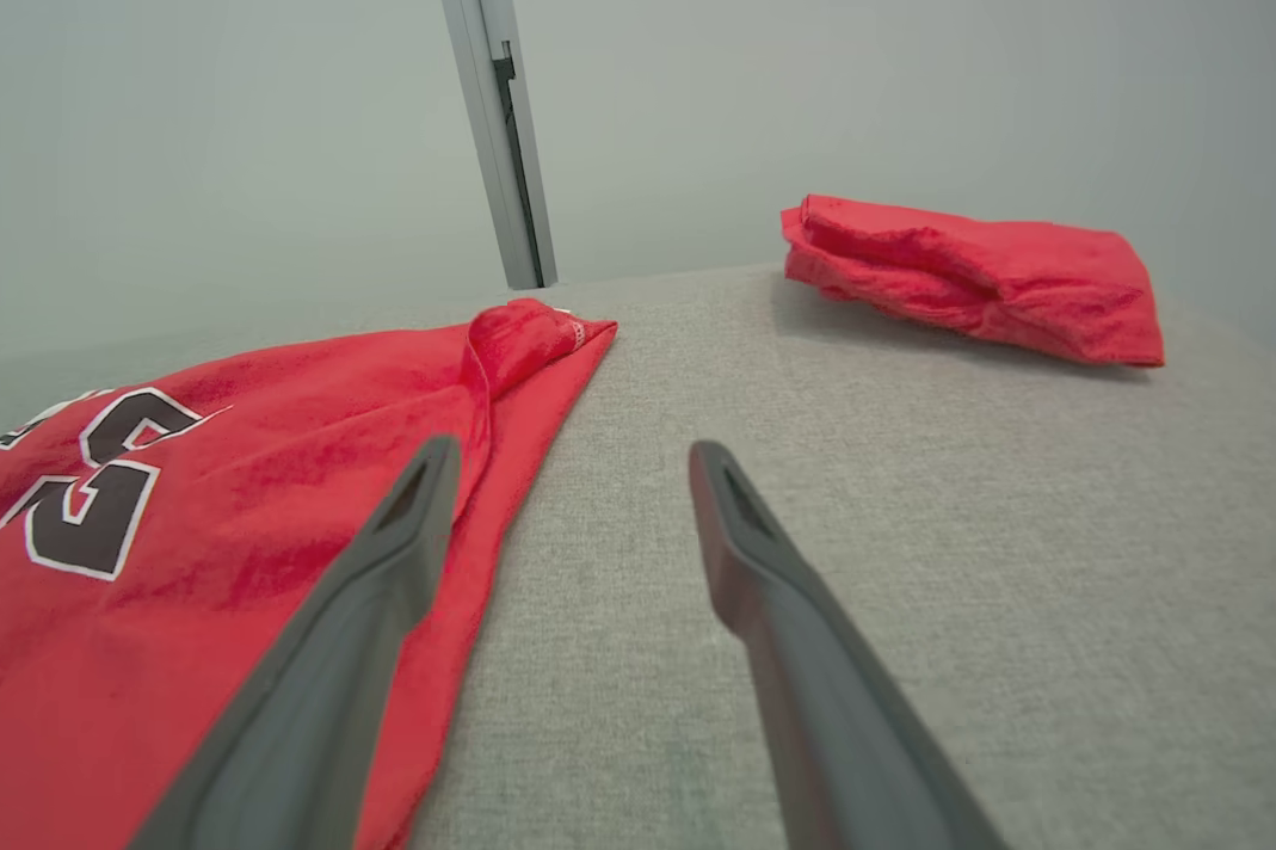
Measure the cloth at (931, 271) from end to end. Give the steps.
True size ≈ 15.0 cm
Opposite edges: (791, 250), (1154, 306)
Size in the image = √((1154 − 791)² + (306 − 250)²) = 367 px
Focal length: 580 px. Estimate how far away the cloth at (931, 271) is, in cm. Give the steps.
Distance from the camera = focal length × true size / size in the image = 580 × 15.0 / 367 = 23.7 cm
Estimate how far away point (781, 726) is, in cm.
6.8
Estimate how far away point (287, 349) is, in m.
0.288
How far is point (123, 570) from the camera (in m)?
0.192
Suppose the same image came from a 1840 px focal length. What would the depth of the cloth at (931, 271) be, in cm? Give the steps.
Distance from the camera = focal length × true size / size in the image = 1840 × 15.0 / 367 = 75.2 cm
